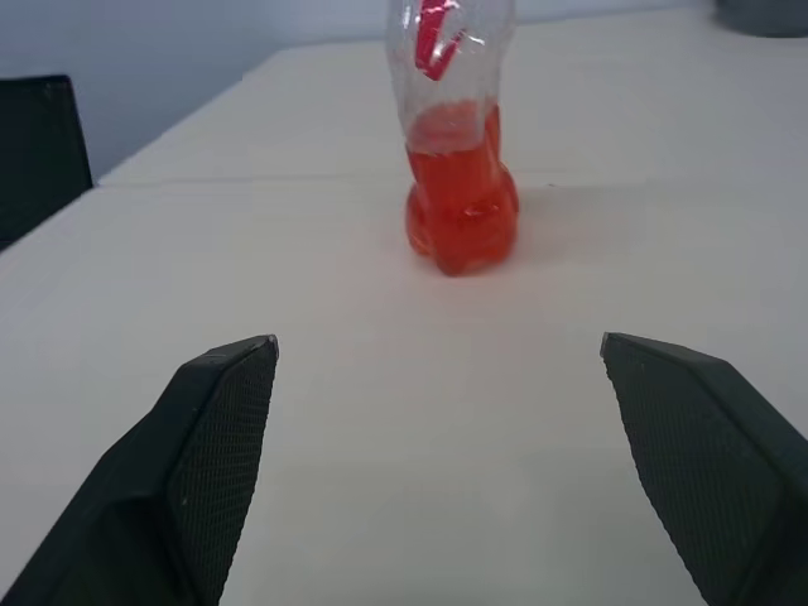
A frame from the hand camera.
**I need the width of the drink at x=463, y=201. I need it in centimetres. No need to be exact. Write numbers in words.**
Five centimetres

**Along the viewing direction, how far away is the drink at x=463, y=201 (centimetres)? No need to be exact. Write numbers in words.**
Twenty-three centimetres

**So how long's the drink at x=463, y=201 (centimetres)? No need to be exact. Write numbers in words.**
Eight centimetres

